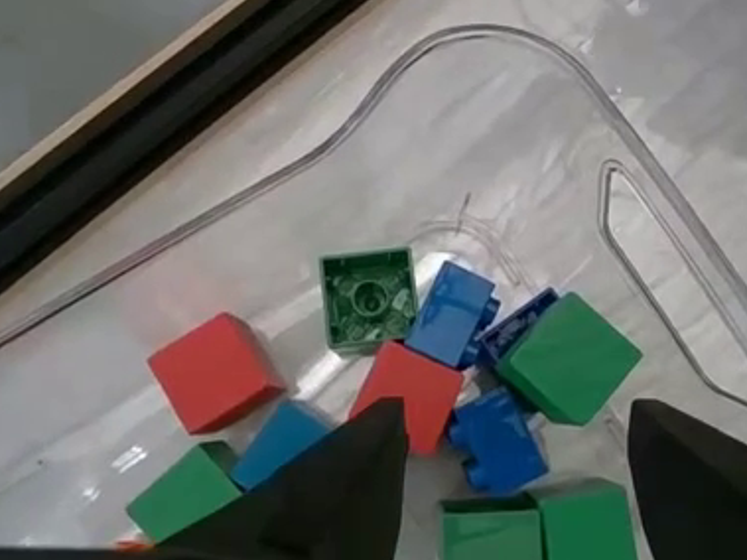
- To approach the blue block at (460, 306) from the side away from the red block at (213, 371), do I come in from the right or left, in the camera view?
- Right
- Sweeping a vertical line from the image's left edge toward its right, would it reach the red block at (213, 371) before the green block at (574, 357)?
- Yes
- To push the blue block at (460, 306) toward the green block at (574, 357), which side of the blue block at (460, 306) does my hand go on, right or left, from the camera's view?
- Left
